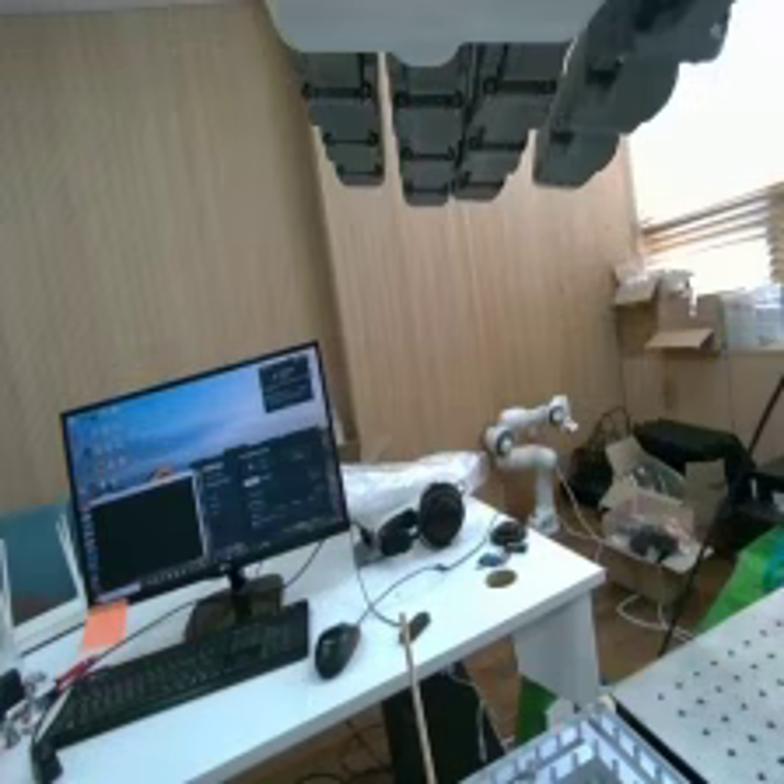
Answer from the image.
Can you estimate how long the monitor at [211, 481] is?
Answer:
about 54.5 cm
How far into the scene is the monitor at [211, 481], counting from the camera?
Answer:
about 101.3 cm
